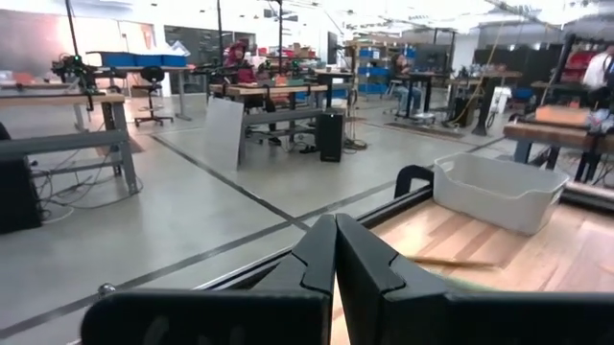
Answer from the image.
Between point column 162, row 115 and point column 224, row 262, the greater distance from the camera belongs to point column 162, row 115.
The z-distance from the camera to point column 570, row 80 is 227cm.
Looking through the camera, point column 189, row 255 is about 193cm away.
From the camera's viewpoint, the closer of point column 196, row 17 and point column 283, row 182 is point column 283, row 182.
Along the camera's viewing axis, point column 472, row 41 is 519cm out.
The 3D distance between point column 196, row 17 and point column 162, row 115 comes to 173cm.
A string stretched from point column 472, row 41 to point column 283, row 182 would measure 432cm.
